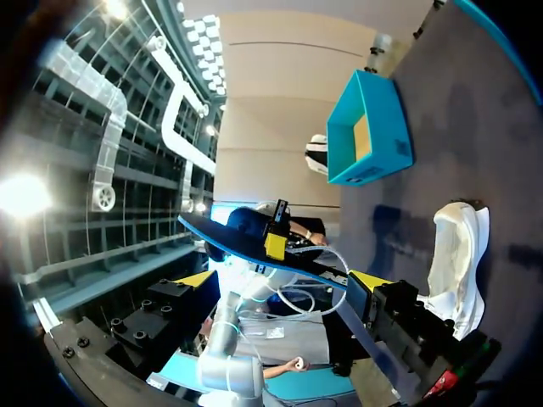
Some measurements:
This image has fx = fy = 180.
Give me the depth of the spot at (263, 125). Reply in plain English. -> From the viewpoint of this photo, the spot at (263, 125) is 2.04 m away.
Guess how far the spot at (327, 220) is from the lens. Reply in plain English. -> The spot at (327, 220) appears at a camera distance of 2.14 m.
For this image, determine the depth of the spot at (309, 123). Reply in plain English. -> From where the picture was taken, the spot at (309, 123) is about 2.07 m away.
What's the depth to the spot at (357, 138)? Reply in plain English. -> The camera is separated from the spot at (357, 138) by 0.71 m.
